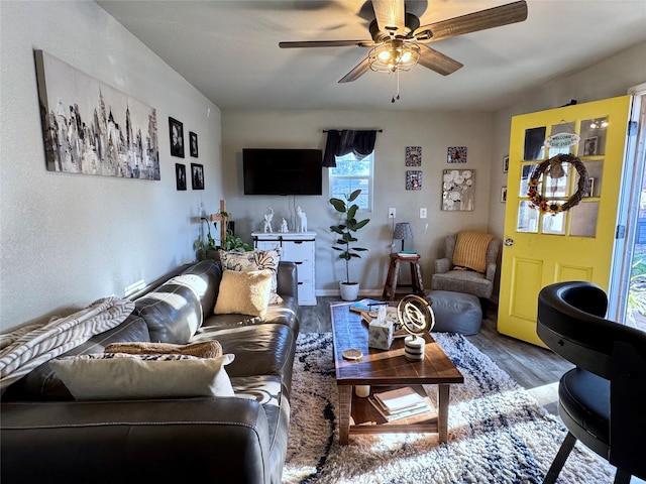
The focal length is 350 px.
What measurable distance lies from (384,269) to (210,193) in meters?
2.41

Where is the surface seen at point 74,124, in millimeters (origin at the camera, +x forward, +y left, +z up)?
(1695, 1218, 575)

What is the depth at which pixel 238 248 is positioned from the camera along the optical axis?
349 cm

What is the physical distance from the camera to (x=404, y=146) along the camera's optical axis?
14.7 ft

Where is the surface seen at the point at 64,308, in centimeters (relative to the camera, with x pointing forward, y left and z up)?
(165, 124, -32)

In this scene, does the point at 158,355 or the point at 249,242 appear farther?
the point at 249,242

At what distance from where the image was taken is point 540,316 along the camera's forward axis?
3.58 ft

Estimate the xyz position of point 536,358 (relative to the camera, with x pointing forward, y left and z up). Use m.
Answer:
(2.80, -1.73, -0.94)

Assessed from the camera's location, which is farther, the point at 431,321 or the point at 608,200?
the point at 608,200

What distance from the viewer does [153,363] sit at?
106 cm

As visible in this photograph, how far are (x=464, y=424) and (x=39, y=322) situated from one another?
2.20m

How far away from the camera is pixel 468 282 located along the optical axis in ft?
12.5

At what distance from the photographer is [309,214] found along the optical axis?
14.9ft

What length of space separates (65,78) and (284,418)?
6.12 ft

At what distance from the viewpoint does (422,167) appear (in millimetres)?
4504

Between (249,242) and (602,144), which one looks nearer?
(602,144)

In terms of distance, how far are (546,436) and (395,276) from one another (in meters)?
2.47

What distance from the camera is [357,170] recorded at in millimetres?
4516

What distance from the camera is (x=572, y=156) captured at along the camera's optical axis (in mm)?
2723

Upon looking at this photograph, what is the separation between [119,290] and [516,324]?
3220mm

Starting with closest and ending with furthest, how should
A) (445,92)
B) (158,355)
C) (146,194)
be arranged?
1. (158,355)
2. (146,194)
3. (445,92)

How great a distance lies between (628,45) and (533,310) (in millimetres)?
2101

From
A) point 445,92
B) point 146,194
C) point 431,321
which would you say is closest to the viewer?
point 431,321
